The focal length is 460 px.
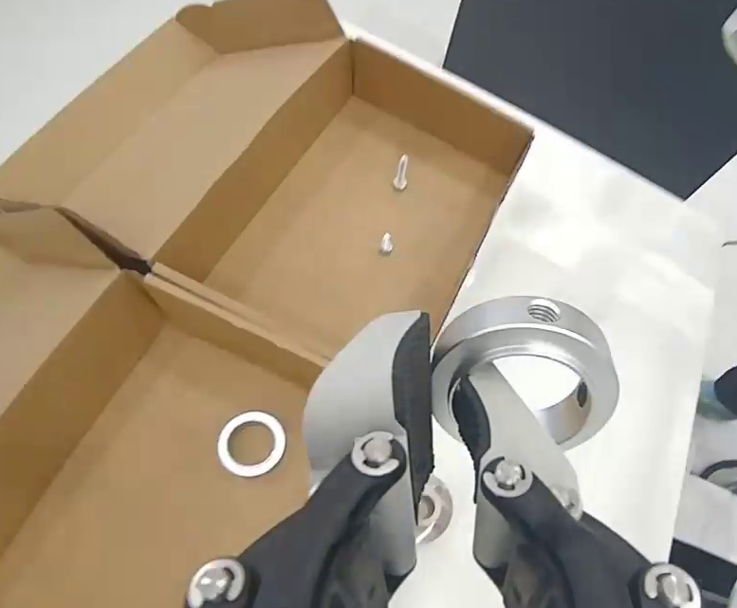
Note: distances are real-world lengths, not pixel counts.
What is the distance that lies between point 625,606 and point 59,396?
379mm

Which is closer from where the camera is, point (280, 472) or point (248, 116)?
point (280, 472)

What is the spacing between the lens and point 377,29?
170.3 cm

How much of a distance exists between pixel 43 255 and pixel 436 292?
1.164 feet

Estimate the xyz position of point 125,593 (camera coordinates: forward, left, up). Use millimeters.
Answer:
(318, 173, -203)

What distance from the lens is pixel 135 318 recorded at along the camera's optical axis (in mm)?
377

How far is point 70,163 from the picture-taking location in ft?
1.691

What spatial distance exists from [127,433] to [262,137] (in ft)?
0.884

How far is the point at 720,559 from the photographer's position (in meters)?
0.652

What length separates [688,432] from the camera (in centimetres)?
40.6

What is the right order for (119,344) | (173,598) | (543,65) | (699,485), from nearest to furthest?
(173,598) → (119,344) → (699,485) → (543,65)

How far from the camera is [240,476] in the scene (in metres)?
0.357

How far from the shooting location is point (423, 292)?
44.2 cm

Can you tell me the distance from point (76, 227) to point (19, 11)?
162.4cm

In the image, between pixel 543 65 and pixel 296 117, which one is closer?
pixel 296 117

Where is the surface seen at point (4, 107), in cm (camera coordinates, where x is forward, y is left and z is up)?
(134.9, 95.9, 51.6)

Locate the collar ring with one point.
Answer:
(522, 366)

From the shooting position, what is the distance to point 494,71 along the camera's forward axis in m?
1.151
